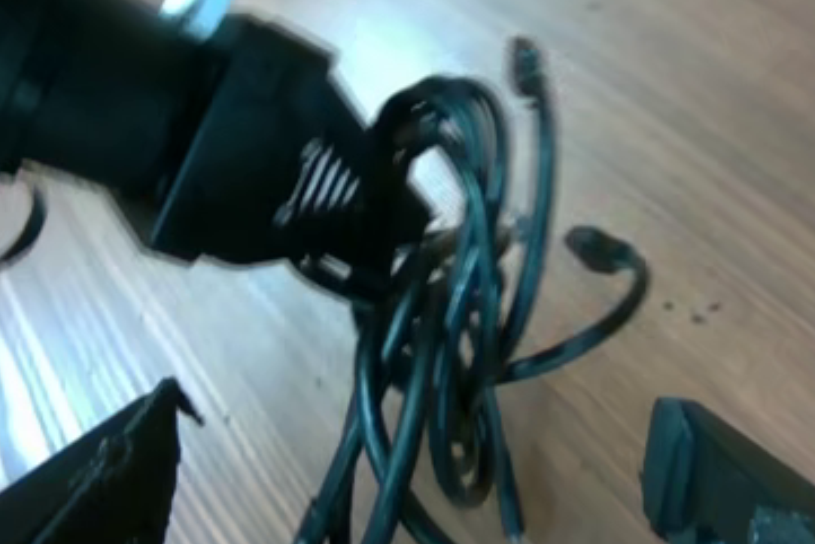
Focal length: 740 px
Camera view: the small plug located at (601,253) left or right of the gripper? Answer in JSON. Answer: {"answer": "right"}
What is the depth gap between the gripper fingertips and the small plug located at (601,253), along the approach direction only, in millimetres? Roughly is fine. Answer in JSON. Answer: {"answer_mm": 269}
